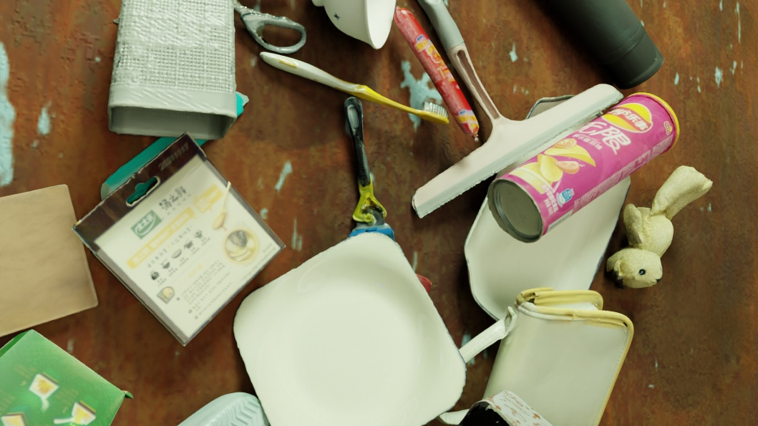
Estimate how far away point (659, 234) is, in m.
0.70
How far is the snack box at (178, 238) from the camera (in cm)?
52.4
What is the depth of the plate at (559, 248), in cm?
69.9
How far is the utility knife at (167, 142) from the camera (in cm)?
55.0
